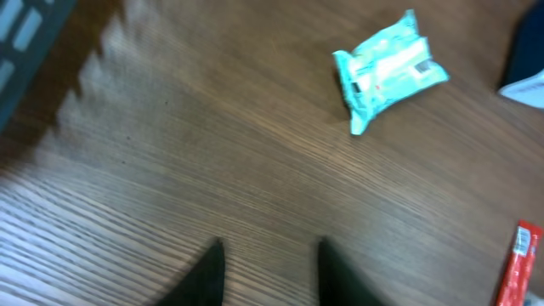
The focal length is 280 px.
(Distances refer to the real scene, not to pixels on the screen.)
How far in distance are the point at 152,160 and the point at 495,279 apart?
0.429 m

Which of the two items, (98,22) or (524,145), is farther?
(524,145)

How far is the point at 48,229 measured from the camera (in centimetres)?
23.2

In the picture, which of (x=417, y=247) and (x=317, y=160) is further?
(x=417, y=247)

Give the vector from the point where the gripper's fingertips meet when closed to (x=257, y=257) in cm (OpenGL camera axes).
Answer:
(-1.4, -7.0, -17.9)

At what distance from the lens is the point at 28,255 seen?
229mm

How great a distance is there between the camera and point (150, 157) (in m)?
0.247

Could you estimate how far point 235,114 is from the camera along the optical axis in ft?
0.862

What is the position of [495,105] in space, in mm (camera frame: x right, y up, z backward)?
(272, 59, -333)

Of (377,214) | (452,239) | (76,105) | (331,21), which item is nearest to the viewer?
(76,105)

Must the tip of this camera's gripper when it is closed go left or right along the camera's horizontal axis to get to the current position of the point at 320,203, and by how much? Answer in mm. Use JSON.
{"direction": "right", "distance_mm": 50}

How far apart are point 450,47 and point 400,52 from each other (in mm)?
96

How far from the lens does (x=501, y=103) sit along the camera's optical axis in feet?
1.100

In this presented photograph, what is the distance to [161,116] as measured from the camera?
0.247m

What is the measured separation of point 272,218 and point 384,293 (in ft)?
0.528

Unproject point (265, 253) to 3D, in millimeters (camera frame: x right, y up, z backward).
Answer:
(-8, -100, -276)

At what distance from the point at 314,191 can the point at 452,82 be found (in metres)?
0.209

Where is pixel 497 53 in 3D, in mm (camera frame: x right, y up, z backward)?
(272, 121, -331)

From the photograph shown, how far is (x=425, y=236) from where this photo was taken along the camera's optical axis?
31.8 centimetres

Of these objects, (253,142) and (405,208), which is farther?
(405,208)

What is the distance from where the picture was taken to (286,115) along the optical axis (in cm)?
27.4

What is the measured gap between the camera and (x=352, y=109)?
27.0cm

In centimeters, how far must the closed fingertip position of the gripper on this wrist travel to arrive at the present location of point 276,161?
18.1

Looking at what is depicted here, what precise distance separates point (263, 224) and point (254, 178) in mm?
47

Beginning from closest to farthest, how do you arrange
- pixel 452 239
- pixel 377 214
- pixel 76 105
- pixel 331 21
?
pixel 76 105 → pixel 331 21 → pixel 377 214 → pixel 452 239

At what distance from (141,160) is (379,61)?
238 mm

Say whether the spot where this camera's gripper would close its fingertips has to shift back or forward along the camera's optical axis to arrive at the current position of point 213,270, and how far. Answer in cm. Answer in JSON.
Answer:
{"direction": "back", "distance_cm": 1.7}
